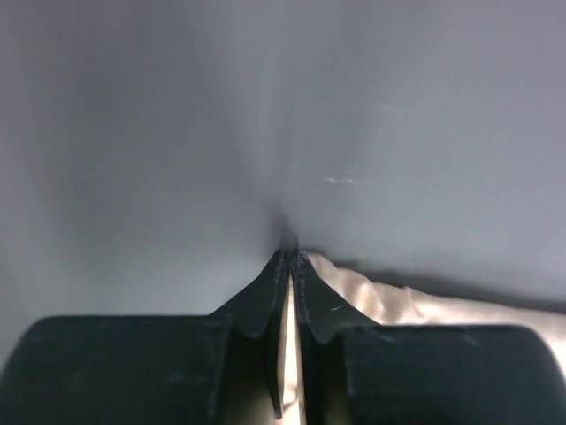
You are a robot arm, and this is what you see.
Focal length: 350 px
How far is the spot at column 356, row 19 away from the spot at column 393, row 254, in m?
0.103 m
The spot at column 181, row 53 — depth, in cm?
10.2 cm
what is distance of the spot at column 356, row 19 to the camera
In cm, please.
10.4 cm
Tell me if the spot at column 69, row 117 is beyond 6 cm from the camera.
yes
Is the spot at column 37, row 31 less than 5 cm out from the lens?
no
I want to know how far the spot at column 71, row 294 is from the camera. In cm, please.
14.9 cm
